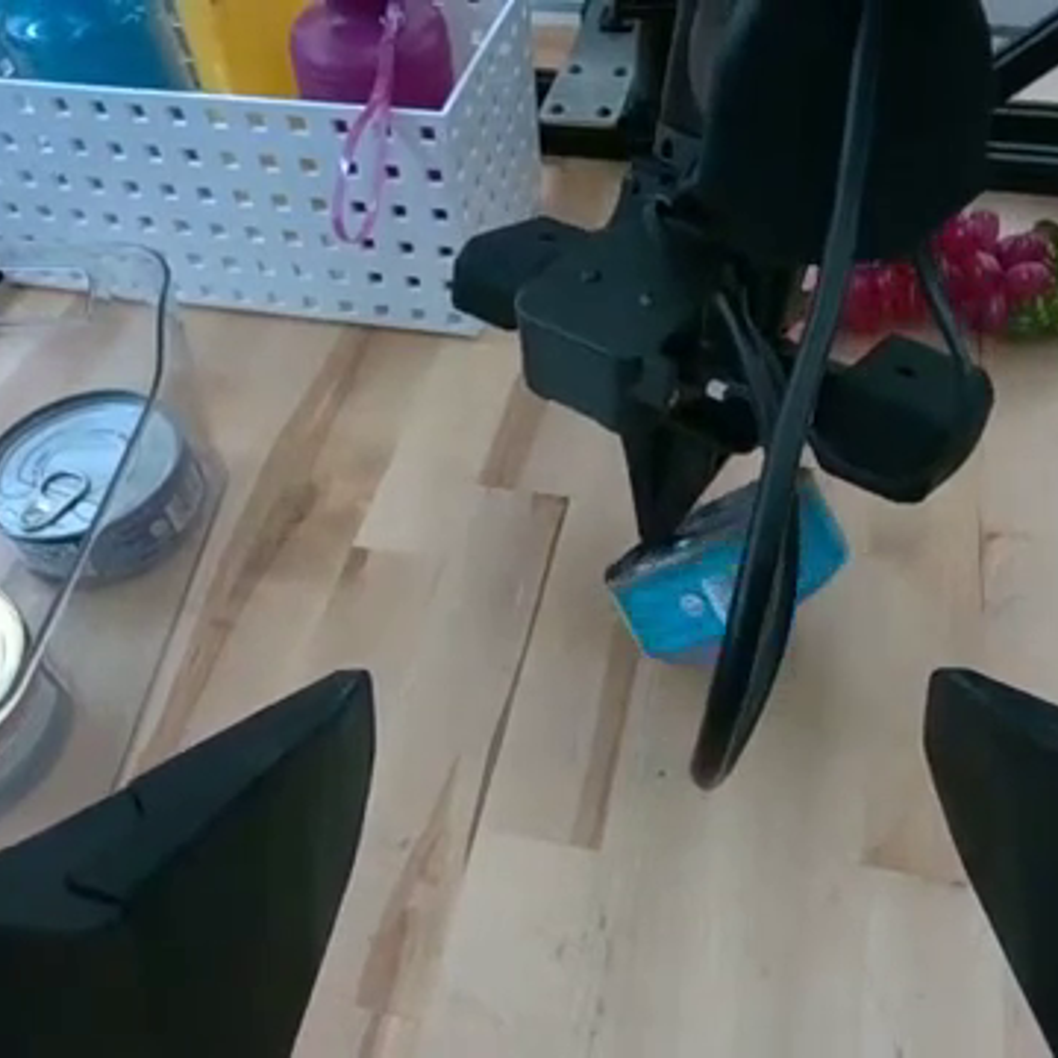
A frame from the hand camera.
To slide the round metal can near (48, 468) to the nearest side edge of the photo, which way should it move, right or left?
left
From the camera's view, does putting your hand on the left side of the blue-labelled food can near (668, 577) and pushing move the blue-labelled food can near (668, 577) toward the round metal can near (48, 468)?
no
